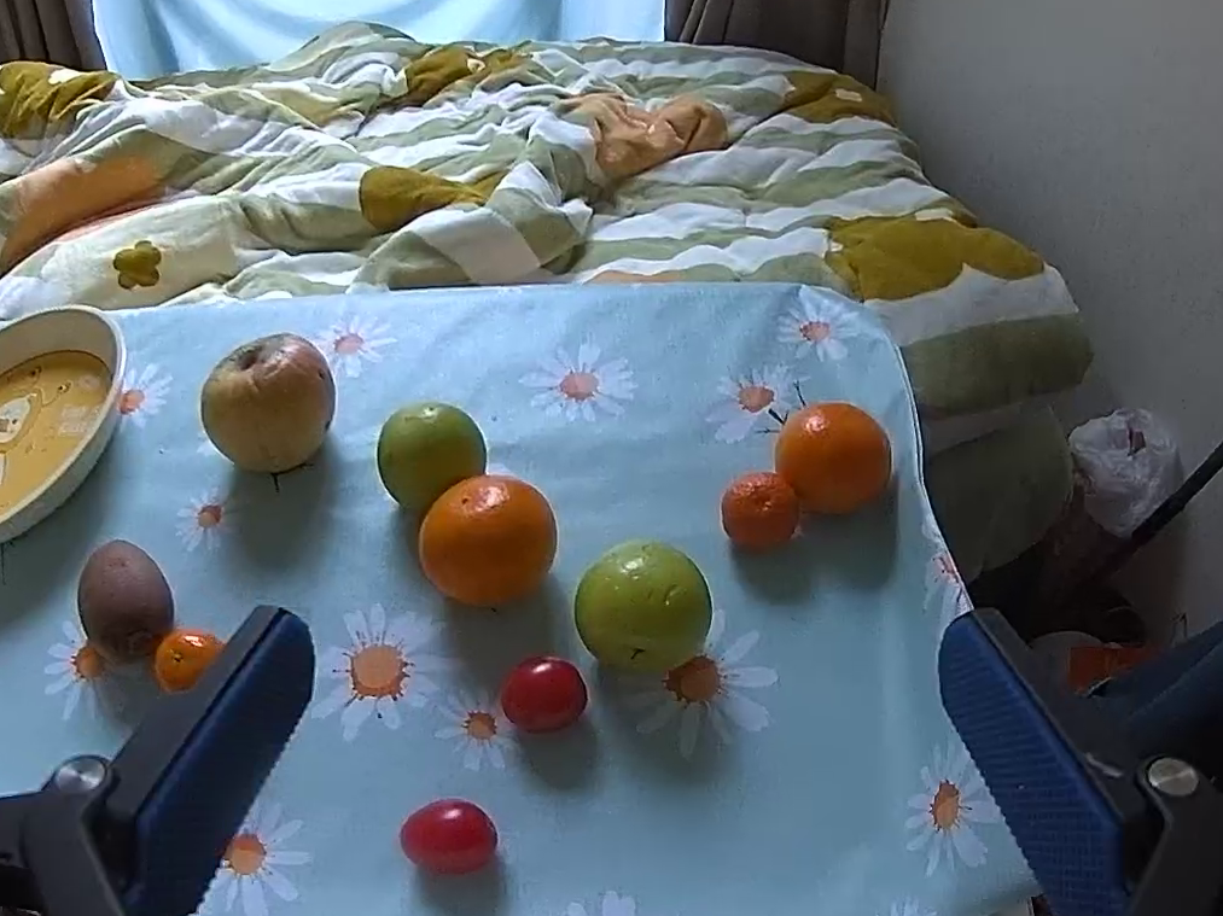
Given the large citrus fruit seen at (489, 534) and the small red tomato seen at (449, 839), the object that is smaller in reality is the small red tomato.
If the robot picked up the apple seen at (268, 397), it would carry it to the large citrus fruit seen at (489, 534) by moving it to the right in the frame.
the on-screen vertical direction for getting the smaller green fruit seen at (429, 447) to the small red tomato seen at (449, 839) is down
